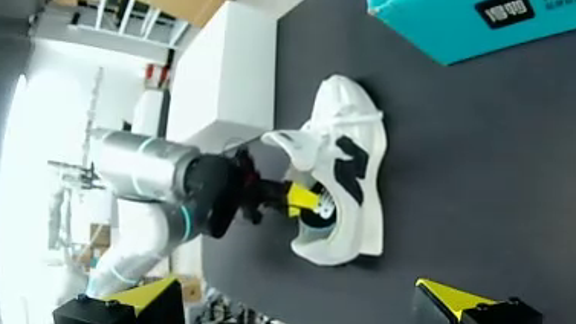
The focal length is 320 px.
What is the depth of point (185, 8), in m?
3.294
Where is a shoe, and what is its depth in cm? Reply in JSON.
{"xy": [336, 153], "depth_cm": 43.1}
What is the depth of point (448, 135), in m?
0.381
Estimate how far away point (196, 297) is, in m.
2.647
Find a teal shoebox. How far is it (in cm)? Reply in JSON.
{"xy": [466, 0], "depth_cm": 25.2}
